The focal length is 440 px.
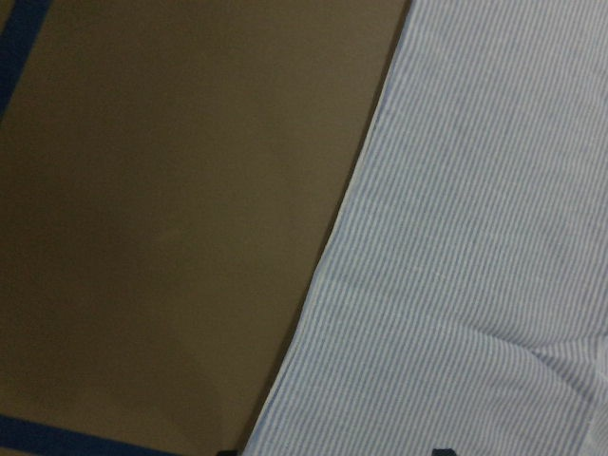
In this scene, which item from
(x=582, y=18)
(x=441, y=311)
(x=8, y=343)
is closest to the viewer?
(x=8, y=343)

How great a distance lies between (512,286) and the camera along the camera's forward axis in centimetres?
18.5

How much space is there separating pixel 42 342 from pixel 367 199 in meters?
0.123

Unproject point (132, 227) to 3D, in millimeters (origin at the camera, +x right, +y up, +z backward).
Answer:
(-59, 1, -152)

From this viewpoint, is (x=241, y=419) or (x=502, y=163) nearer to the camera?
(x=241, y=419)

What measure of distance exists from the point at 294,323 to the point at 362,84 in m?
0.096

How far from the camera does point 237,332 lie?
159 millimetres

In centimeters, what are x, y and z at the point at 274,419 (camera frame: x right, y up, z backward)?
(-1.1, -6.8, -15.9)

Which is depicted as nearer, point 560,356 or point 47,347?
point 47,347

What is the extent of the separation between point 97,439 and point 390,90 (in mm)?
165

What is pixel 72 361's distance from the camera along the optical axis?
0.478ft

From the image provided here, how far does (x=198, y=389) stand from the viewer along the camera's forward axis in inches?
6.11

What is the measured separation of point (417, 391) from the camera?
173 mm

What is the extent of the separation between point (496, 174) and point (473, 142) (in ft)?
0.055

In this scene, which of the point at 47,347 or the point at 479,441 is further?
the point at 479,441

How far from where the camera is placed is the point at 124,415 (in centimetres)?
14.9

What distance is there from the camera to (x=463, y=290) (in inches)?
7.06

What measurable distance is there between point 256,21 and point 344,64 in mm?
36

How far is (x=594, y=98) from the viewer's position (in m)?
0.200

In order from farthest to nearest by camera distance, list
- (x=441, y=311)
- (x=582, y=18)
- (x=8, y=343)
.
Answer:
(x=582, y=18) > (x=441, y=311) > (x=8, y=343)

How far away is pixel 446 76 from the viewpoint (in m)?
0.182

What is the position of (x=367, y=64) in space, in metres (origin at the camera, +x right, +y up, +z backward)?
(0.025, 0.066, -0.174)

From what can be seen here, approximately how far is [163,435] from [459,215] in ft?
0.455
